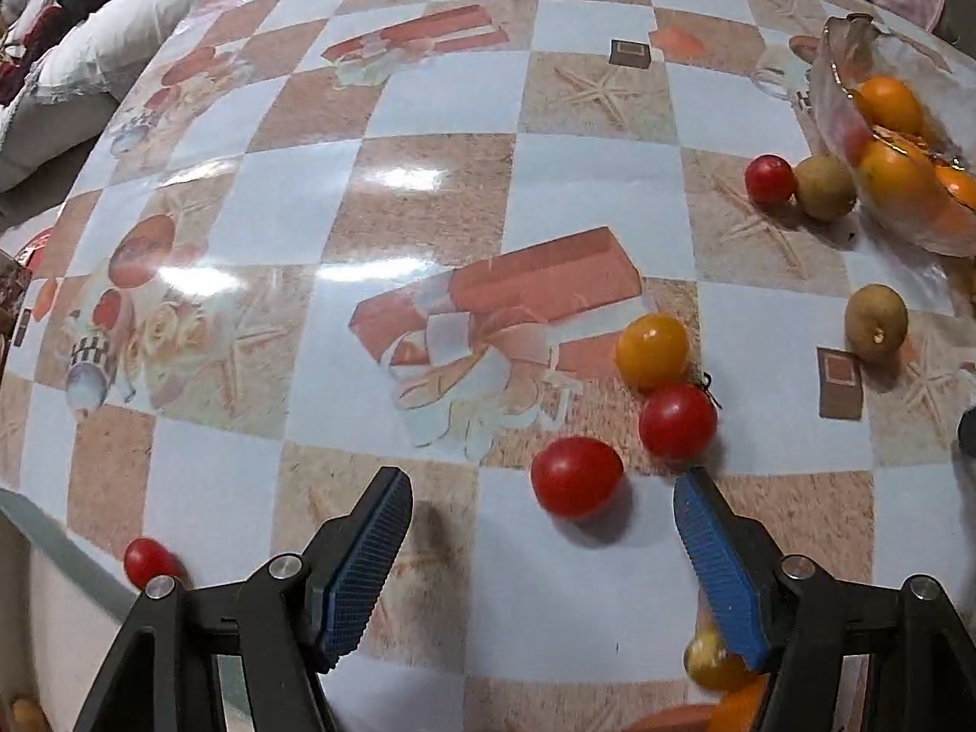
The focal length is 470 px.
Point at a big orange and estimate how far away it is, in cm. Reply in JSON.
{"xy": [887, 103], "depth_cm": 15.1}
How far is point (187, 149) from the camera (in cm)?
18.1
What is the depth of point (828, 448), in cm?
13.0
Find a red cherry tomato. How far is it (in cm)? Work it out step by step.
Pixel: (678, 423)
Edge pixels: (648, 450), (705, 393)
Size in pixels = √((705 - 648)² + (450 - 393)²) = 81 px
Physical size ≈ 2.1 cm
Depth = focal length · physical size / size in pixels = 470 · 2.1 / 81 = 12.2 cm
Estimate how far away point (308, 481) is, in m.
0.128
